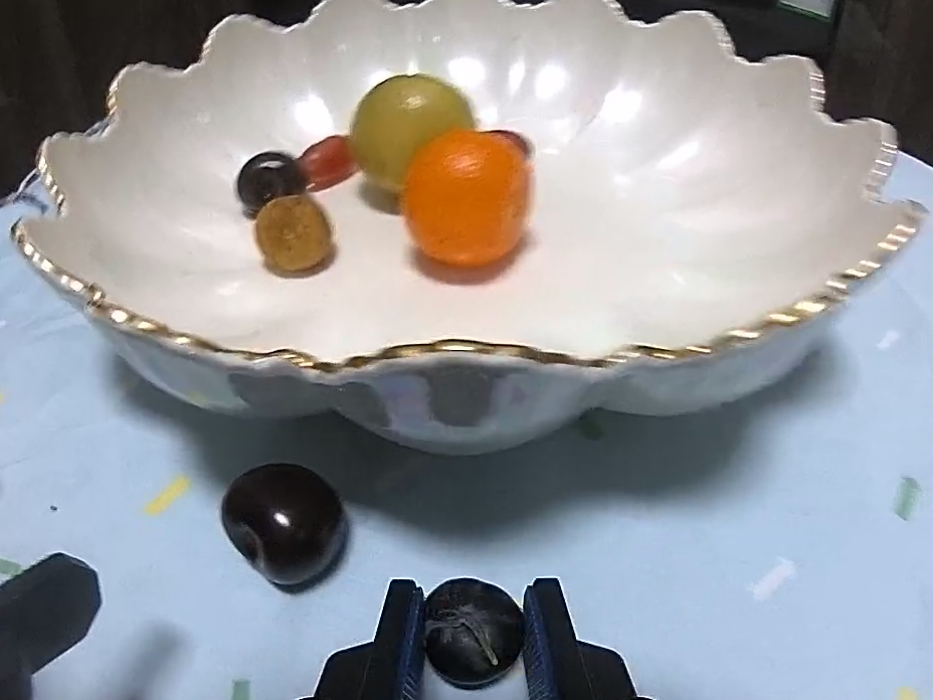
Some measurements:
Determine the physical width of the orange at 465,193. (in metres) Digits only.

0.038

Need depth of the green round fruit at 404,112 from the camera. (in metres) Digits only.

0.190

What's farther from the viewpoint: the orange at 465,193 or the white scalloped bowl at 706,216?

white scalloped bowl

